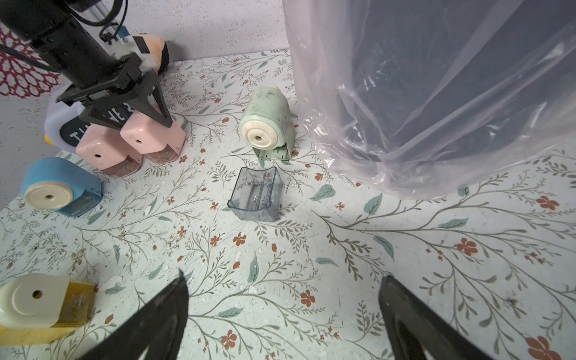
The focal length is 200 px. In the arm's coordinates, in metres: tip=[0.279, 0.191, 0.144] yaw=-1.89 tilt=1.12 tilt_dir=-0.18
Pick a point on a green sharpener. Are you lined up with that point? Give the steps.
Green sharpener: pixel (268, 124)
Spot straight below the gripper: (322, 315)
Error right in the picture ≈ -0.036 m
Error up in the picture ≈ 0.176 m
Picture right, in the arm's axes = (cos(yaw), sin(yaw)) = (cos(-1.89), sin(-1.89)) = (-0.314, -0.949)
Picture up, in the arm's axes = (-sin(yaw), cos(yaw)) = (0.949, -0.314)
Move = error right · picture right + error up · picture up = -0.036 · (-0.314, -0.949) + 0.176 · (0.949, -0.314) = (0.178, -0.021) m
New position = tip + move = (0.279, 0.191) + (0.178, -0.021) = (0.457, 0.170) m
Distance to move = √(0.178² + (-0.021)²) = 0.179 m
Lined up (within 0.02 m)? 0.179 ≥ 0.02, so no
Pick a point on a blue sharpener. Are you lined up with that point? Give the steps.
Blue sharpener: pixel (61, 187)
Spot straight below the gripper: (322, 315)
Error right in the picture ≈ -0.374 m
Error up in the picture ≈ 0.153 m
Picture right, in the arm's axes = (cos(yaw), sin(yaw)) = (cos(-1.89), sin(-1.89)) = (-0.314, -0.949)
Picture up, in the arm's axes = (-sin(yaw), cos(yaw)) = (0.949, -0.314)
Move = error right · picture right + error up · picture up = -0.374 · (-0.314, -0.949) + 0.153 · (0.949, -0.314) = (0.263, 0.307) m
New position = tip + move = (0.279, 0.191) + (0.263, 0.307) = (0.542, 0.498) m
Distance to move = √(0.263² + 0.307²) = 0.404 m
Lined up (within 0.02 m)? 0.404 ≥ 0.02, so no
